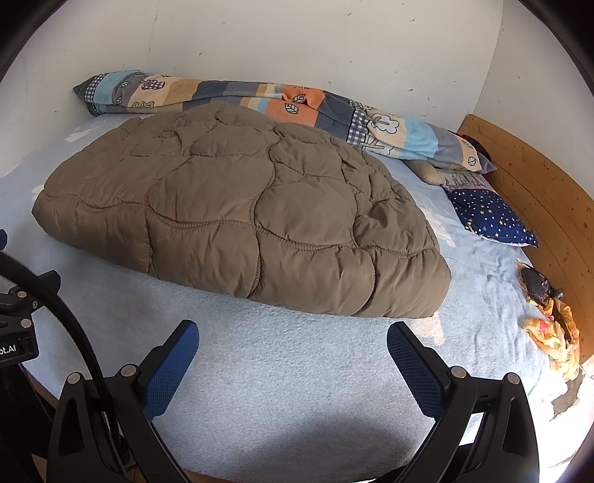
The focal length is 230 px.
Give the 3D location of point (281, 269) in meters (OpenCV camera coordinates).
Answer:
(-0.009, 0.010, 0.169)

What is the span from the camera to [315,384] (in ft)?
0.566

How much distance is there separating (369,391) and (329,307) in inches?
3.58

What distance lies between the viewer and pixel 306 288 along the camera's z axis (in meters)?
0.175

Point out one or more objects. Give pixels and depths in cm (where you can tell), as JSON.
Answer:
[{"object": "wooden headboard", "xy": [538, 193]}, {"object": "starry pillow", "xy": [490, 216]}, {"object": "patchwork blanket", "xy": [260, 100], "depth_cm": 63.3}]

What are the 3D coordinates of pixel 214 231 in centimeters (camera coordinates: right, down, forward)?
(-5.9, -1.8, 16.3)

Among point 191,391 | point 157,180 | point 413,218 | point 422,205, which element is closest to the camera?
point 191,391

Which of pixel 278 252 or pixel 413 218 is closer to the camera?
pixel 278 252

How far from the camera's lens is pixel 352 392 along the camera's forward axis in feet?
0.565

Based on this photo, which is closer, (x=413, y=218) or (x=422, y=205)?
(x=413, y=218)

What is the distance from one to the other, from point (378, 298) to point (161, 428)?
8.24 inches

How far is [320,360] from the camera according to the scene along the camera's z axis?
18.7 centimetres

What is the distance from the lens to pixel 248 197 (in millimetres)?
181

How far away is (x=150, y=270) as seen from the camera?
0.175m

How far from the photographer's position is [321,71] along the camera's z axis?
0.873 metres

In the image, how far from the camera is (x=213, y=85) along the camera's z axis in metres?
0.613

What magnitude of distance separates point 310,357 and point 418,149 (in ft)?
2.504

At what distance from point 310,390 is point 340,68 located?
4.211 ft
